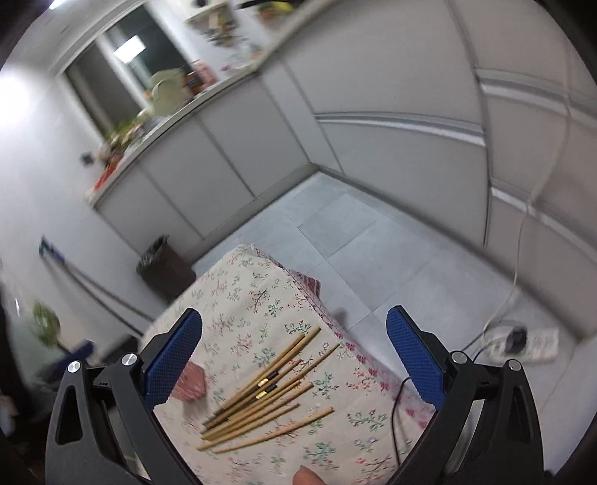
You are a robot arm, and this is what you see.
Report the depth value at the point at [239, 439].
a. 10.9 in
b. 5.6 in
a
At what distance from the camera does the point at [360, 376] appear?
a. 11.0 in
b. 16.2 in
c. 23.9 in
a
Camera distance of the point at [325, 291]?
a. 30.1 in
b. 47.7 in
a
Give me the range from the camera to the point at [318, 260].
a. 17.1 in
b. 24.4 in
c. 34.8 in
c
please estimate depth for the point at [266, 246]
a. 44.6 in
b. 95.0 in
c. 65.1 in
a
